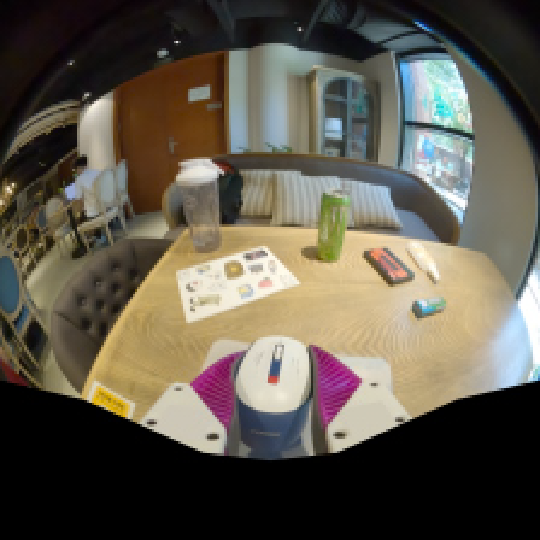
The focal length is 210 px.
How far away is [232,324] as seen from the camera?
0.321 meters

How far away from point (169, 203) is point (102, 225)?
4.969 feet

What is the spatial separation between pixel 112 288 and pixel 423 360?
2.915 ft

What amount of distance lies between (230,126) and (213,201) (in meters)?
2.623

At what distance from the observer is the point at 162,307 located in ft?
1.142

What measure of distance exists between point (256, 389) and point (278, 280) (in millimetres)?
301

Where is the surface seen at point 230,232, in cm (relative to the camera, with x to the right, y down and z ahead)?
(-11.0, -10.1, 56.5)

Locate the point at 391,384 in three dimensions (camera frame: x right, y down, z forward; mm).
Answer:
(167, 158, 221)

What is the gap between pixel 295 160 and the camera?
1.360 meters

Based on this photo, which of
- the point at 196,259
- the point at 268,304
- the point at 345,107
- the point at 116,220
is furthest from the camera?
the point at 116,220

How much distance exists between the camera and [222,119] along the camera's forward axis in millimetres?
2322

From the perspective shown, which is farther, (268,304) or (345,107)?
(345,107)

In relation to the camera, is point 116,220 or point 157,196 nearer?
point 116,220

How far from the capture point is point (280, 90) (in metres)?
1.999

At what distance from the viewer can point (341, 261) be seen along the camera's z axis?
0.454 m

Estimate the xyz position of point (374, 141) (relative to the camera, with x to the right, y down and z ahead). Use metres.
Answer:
(1.348, -1.658, 2.093)

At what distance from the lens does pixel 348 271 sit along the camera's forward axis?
0.424m

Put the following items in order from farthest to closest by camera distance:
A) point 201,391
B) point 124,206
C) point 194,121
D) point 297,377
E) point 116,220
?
point 124,206, point 116,220, point 194,121, point 297,377, point 201,391

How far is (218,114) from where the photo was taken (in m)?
2.272

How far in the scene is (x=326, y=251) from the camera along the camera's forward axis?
0.440 metres

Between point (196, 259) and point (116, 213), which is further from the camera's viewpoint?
point (116, 213)

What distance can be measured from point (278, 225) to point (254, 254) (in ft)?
2.253

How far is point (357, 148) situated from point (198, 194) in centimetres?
277.3
